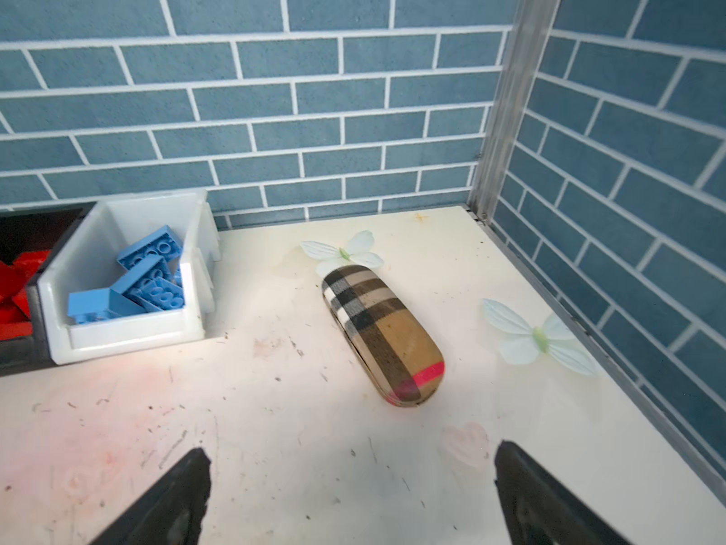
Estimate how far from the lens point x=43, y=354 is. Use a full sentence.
The camera depth at point x=43, y=354 is 24.4 cm.
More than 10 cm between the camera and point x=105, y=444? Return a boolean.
true
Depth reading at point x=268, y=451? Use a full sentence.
Relative to the camera, point x=268, y=451 sits at a depth of 23.2 cm.
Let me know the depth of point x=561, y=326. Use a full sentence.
The picture puts point x=561, y=326 at a depth of 34.1 cm.
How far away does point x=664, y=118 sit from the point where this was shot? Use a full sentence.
The depth of point x=664, y=118 is 31.4 cm.
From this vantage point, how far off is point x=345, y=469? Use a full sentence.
In this image, the depth of point x=345, y=469 is roughly 22.6 cm.
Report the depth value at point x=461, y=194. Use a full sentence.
Seen from the camera, point x=461, y=194 lies at a depth of 53.0 cm.
